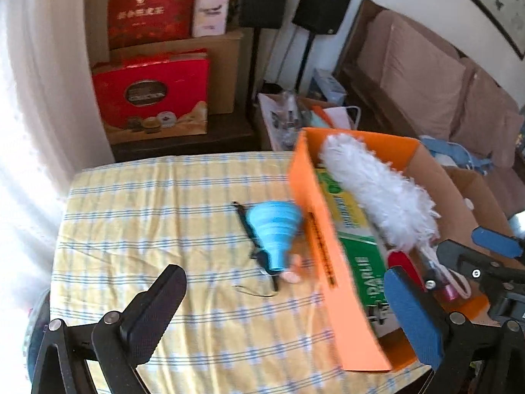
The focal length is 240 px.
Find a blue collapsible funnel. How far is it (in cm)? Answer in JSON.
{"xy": [274, 222], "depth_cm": 26.2}
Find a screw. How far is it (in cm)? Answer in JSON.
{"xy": [112, 317], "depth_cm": 6.1}
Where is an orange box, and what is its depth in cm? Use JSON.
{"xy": [361, 351], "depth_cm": 17.8}
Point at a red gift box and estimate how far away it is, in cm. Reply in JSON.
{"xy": [147, 97], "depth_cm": 48.0}
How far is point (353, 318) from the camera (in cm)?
18.8
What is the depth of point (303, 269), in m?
0.283
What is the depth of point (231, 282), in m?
0.257
